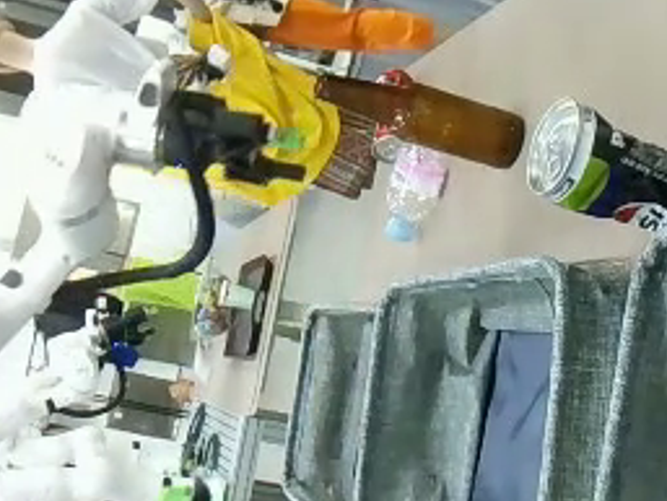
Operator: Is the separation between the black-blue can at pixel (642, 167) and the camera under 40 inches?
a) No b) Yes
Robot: b
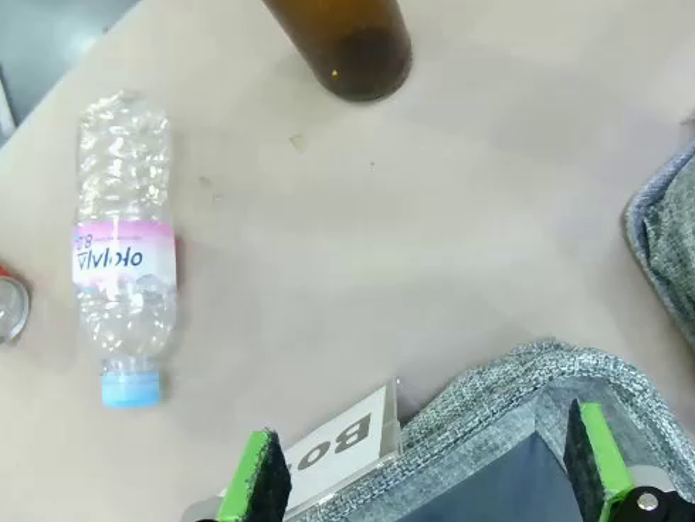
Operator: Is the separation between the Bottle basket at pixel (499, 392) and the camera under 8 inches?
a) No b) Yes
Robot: b
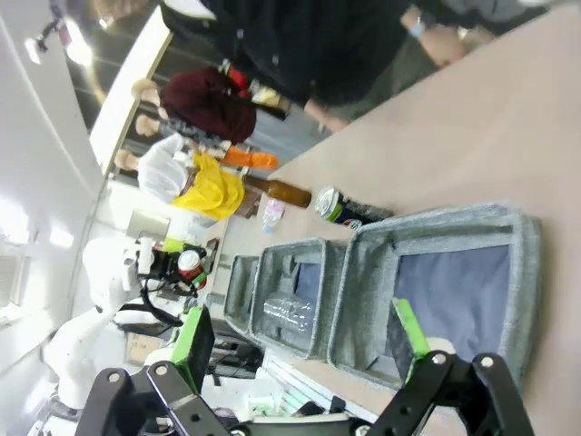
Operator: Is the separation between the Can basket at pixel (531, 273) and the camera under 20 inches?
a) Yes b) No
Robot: a
